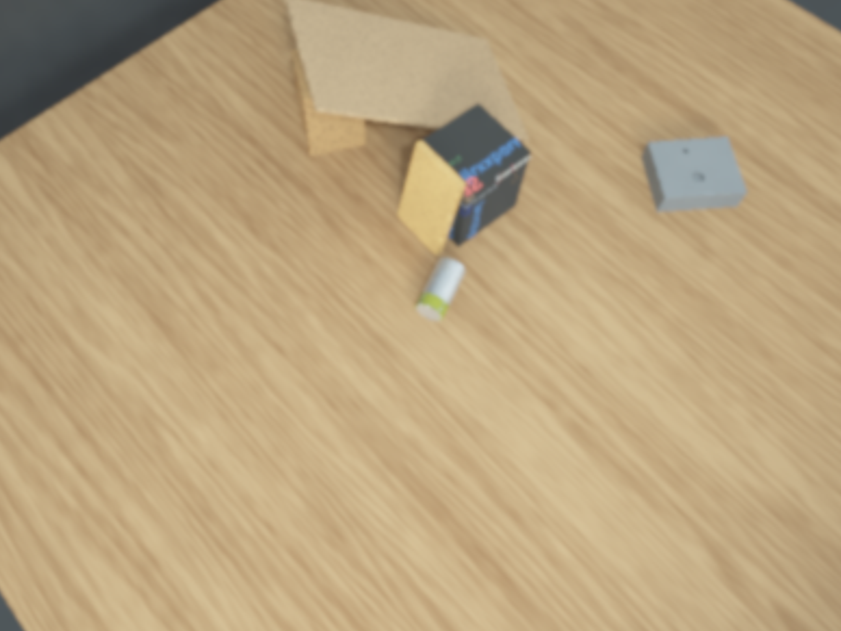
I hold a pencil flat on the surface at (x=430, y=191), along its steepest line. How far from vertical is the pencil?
Approximately 10°
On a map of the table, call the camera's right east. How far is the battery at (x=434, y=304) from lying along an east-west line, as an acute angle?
Approximately 66°
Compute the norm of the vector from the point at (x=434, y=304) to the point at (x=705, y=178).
Approximately 28.2 cm
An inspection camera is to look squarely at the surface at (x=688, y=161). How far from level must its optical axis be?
Approximately 89°
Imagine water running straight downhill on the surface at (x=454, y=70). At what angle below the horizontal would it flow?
Approximately 29°
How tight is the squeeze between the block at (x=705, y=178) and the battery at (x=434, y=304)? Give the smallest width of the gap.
Approximately 19.5 cm
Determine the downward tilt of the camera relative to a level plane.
Approximately 66°
